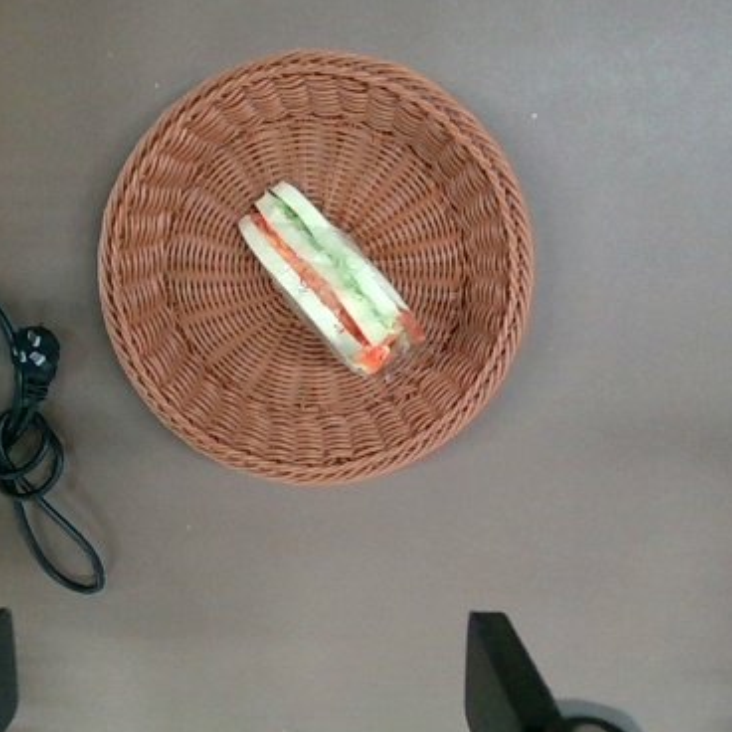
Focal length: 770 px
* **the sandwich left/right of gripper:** right
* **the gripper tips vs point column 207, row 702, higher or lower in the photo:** higher
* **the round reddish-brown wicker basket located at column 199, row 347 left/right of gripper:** left
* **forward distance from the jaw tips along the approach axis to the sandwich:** 32.8 centimetres
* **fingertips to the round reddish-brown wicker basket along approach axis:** 42.0 centimetres
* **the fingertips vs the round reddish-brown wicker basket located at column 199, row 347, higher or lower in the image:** lower
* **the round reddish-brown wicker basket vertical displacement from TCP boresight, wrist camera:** up: 0.5 centimetres
